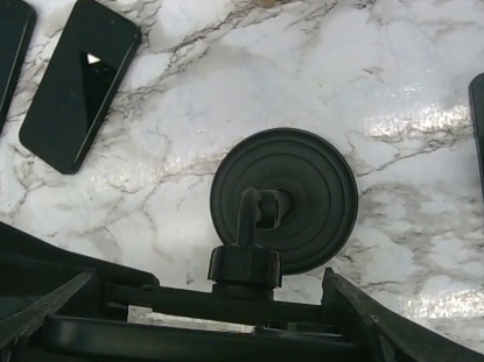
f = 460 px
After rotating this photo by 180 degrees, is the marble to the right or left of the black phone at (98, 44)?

Left

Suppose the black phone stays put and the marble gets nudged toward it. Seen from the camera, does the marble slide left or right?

Left

